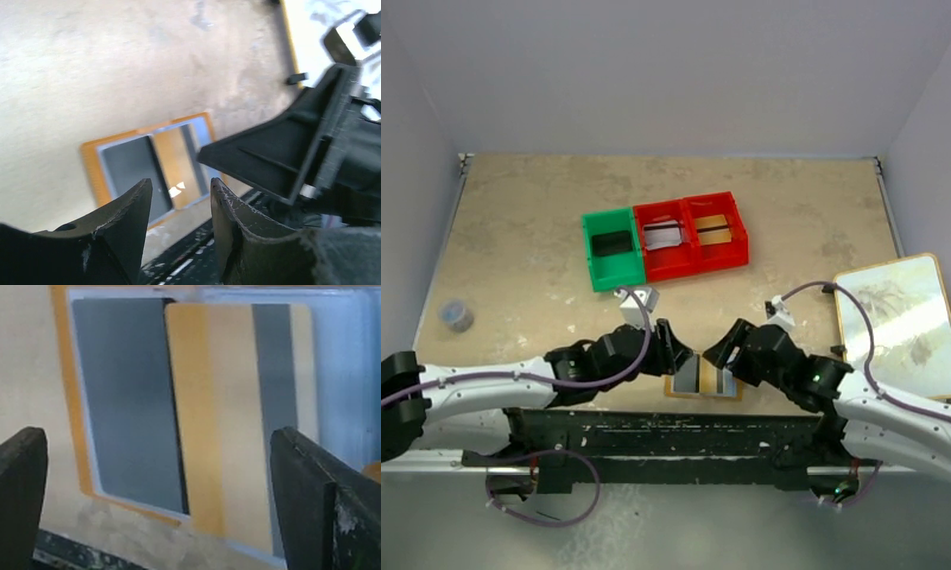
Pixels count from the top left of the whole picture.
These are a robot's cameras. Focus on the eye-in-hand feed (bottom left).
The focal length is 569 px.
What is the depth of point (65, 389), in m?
0.252
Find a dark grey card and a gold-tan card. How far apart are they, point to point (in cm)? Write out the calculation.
Dark grey card: at (124, 402), depth ≈ 22.5 cm
Gold-tan card: at (214, 424), depth ≈ 19.3 cm
Gap in the image plane ≈ 3.3 cm
Depth gap = 22.5 − 19.3 = 3.2 cm
Total distance = √(gap in the image plane² + depth gap²) = √(3.3² + 3.2²) = 4.6 cm
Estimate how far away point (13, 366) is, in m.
0.282
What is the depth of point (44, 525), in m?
0.307
